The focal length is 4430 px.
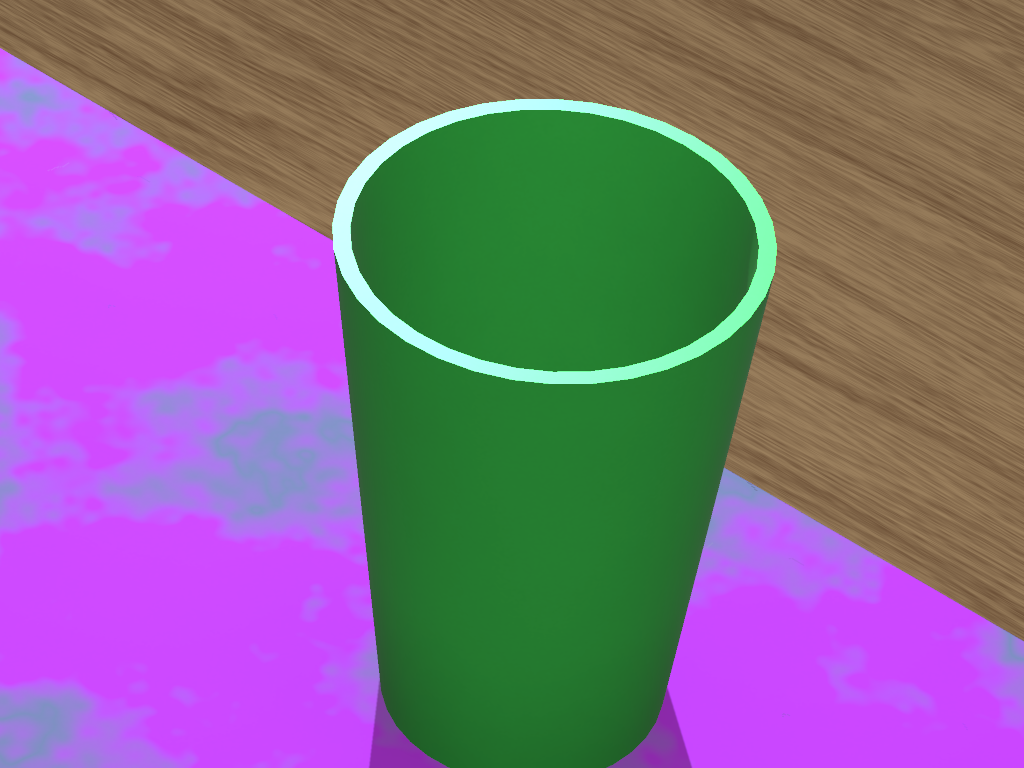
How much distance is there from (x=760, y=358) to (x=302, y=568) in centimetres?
124.8

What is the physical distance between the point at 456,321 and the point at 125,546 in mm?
87

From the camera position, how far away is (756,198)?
74.8 cm

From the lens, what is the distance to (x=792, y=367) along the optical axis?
2060 mm

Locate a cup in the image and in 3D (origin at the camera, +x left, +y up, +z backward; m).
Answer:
[539, 472], at (-0.005, -0.015, -0.726)

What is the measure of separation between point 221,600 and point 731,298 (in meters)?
0.12

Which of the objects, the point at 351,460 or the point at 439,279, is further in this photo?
the point at 351,460

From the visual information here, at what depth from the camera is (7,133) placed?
91.9 centimetres

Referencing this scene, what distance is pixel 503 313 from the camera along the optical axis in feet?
2.58

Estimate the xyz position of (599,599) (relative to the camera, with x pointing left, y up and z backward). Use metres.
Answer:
(-0.015, -0.037, -0.753)

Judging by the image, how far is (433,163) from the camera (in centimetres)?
76.1

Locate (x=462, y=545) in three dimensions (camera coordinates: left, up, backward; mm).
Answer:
(8, -27, -744)

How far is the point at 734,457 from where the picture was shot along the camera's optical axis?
201.2 centimetres

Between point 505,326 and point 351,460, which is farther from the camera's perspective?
point 351,460

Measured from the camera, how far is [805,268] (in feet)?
6.94

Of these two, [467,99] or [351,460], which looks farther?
[467,99]

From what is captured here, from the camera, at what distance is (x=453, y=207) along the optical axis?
0.77 m

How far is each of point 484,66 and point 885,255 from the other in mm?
236
